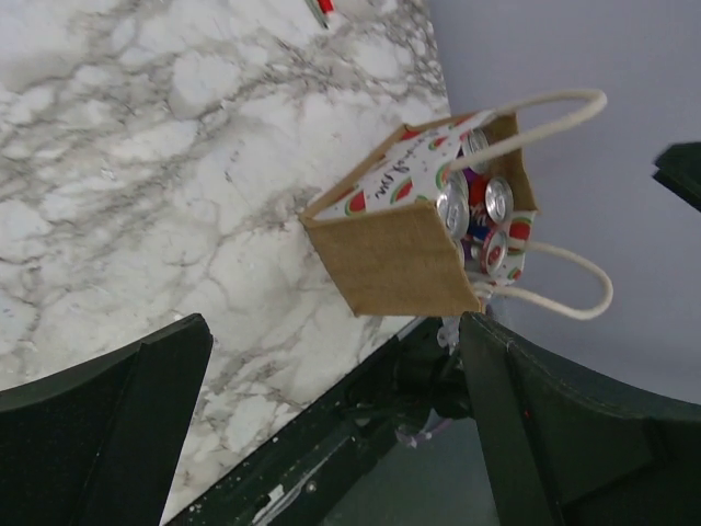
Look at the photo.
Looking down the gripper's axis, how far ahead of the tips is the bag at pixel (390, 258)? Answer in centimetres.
19.0 cm
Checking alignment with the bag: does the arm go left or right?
right
